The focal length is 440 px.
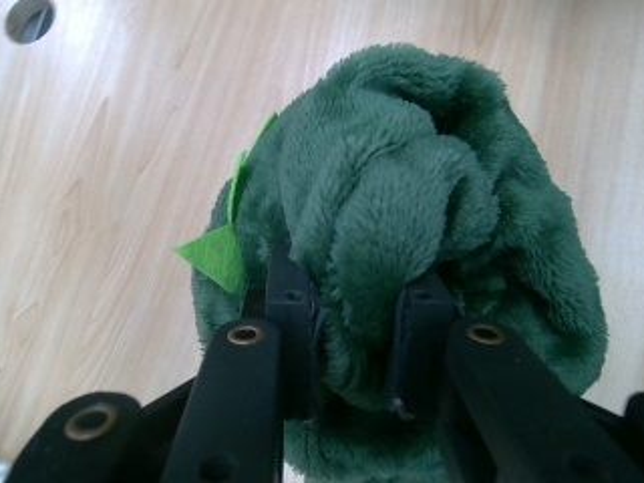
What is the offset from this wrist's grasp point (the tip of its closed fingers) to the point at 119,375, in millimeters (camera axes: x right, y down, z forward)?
(-145, 87, 184)

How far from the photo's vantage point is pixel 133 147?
0.33 m

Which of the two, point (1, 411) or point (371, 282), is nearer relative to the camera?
point (371, 282)

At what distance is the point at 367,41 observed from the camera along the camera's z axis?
0.33 meters

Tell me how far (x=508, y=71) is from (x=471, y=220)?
10.69 inches

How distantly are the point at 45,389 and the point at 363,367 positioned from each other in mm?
312

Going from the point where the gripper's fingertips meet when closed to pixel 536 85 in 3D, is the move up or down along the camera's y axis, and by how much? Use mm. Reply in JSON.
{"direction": "up", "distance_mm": 114}

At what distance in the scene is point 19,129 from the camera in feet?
1.14

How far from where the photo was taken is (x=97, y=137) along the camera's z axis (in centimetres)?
33.7

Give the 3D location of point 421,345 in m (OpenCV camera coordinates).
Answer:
(0.017, 0.018, 0.078)

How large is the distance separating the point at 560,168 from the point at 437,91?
0.807ft

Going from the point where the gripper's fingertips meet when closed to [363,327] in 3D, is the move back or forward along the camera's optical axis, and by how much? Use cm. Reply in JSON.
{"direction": "back", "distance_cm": 3.1}

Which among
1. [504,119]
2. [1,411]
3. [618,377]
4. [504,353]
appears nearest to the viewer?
[504,353]

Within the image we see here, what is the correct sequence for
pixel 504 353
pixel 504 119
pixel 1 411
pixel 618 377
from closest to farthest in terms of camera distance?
pixel 504 353, pixel 504 119, pixel 618 377, pixel 1 411

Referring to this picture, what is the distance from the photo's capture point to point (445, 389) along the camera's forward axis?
7.4cm

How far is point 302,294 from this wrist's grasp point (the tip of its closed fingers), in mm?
37

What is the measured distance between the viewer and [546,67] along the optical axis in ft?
1.00

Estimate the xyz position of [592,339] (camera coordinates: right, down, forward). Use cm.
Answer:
(5.4, 2.0, 9.1)

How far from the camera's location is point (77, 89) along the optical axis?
34.8cm

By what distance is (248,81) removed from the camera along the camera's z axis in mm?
331

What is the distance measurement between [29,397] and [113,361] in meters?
0.07

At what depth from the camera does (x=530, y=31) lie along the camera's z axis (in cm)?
31.2

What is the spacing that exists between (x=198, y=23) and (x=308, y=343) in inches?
13.62

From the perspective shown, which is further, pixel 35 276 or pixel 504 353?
pixel 35 276

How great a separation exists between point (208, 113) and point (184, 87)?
3.2cm

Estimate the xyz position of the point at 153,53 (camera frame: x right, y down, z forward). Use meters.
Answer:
(-0.137, -0.153, 0.346)
